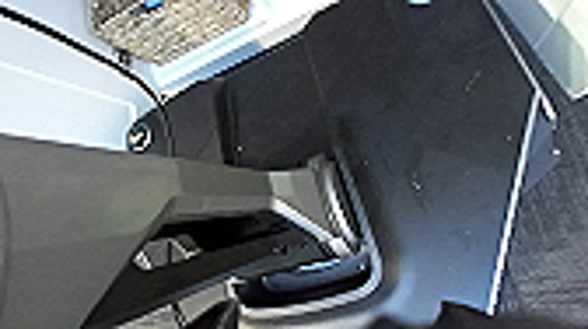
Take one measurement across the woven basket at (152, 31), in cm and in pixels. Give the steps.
Actual size ≈ 29.3 cm
Edges: (96, 31), (229, 31)
Apparent size = 229 - 96 = 133 px
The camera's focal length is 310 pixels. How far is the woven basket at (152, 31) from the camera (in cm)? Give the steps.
Distance = focal length · actual size / apparent size = 310 · 29.3 / 133 = 68.3 cm
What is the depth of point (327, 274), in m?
0.42
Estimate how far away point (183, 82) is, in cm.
86.0
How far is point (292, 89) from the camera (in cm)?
51.6
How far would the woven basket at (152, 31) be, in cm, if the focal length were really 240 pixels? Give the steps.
Distance = focal length · actual size / apparent size = 240 · 29.3 / 133 = 52.9 cm
